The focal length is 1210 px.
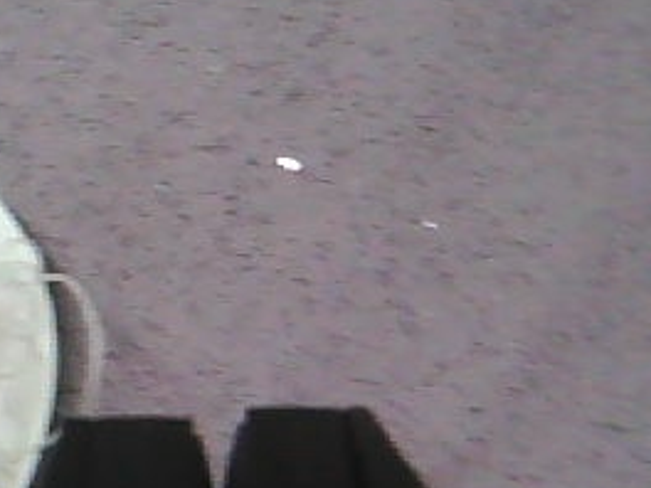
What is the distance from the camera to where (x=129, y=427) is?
10.4 centimetres

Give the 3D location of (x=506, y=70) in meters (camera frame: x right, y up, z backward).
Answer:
(0.065, 0.063, -0.444)

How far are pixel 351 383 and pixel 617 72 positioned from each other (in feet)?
0.529

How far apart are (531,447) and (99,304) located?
13.7cm

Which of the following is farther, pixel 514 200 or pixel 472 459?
pixel 514 200

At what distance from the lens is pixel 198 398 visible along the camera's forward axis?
1.198ft

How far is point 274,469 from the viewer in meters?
0.100

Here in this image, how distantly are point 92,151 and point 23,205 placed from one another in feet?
0.100

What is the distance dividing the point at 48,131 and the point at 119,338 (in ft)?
0.257

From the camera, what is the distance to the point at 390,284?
394 millimetres

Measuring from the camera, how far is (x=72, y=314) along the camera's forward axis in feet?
1.212

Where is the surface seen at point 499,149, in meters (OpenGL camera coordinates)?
(0.059, 0.033, -0.427)

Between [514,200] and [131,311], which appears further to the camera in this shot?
[514,200]

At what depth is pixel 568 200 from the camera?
422mm

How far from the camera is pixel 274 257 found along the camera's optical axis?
0.392 metres

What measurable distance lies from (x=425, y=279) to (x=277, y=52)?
0.323 feet

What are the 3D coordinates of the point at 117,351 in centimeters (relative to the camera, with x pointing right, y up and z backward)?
(-6.3, -3.3, -36.7)

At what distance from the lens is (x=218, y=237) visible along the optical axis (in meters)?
0.391

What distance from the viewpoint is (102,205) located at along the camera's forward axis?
15.30 inches

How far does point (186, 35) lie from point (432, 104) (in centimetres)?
9.0
